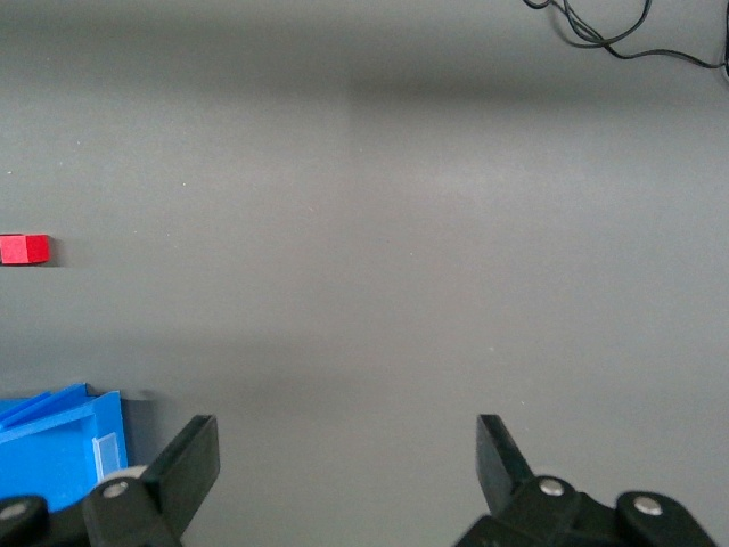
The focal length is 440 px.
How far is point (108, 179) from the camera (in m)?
0.576
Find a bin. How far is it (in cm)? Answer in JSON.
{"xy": [51, 451], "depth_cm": 61.6}
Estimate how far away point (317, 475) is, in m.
0.615
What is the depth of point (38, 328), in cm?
60.4
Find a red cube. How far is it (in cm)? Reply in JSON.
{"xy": [24, 248], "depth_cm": 56.2}
